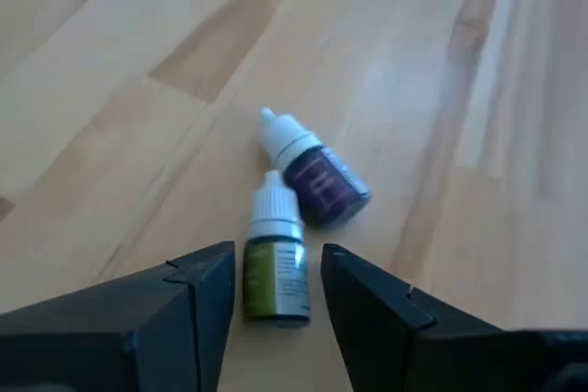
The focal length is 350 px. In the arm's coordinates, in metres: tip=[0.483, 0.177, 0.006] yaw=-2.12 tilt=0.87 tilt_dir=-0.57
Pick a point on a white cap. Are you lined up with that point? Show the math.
White cap: pixel (276, 221)
Going straight down, the gripper lands at: (283, 257)
Offset right in the picture ~ -0.003 m
Offset up in the picture ~ 0.007 m
Picture right, in the arm's axes = (cos(yaw), sin(yaw)) = (cos(-2.12), sin(-2.12)) = (-0.522, -0.853)
Picture up, in the arm's axes = (-sin(yaw), cos(yaw)) = (0.853, -0.522)
Move = offset right * picture right + offset up * picture up = -0.003 * (-0.522, -0.853) + 0.007 * (0.853, -0.522) = (0.008, -0.001) m
Target = tip + move = (0.483, 0.177) + (0.008, -0.001) = (0.491, 0.176) m
Length of the move = sqrt(0.008**2 + (-0.001)**2) = 0.008 m
Lined up (within 0.02 m)? 0.008 < 0.02, so yes
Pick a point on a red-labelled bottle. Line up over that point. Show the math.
Red-labelled bottle: pixel (333, 194)
Going straight down, the gripper lands at: (283, 257)
Offset right in the picture ~ 0.015 m
Offset up in the picture ~ 0.016 m
Picture right, in the arm's axes = (cos(yaw), sin(yaw)) = (cos(-2.12), sin(-2.12)) = (-0.522, -0.853)
Picture up, in the arm's axes = (-sin(yaw), cos(yaw)) = (0.853, -0.522)
Move = offset right * picture right + offset up * picture up = 0.015 * (-0.522, -0.853) + 0.016 * (0.853, -0.522) = (0.006, -0.021) m
Target = tip + move = (0.483, 0.177) + (0.006, -0.021) = (0.489, 0.156) m
Length of the move = sqrt(0.006**2 + (-0.021)**2) = 0.022 m
Already lined up (within 0.02 m)? 0.022 >= 0.02, so no
